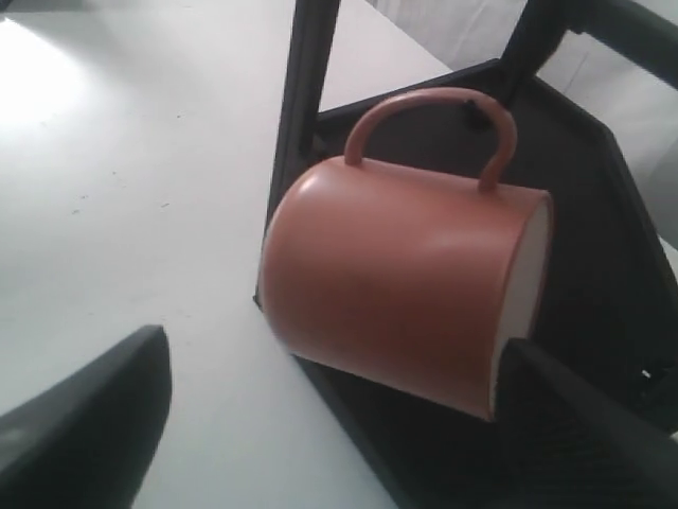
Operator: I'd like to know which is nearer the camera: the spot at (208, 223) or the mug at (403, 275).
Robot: the mug at (403, 275)
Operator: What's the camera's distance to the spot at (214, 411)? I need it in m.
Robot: 0.365m
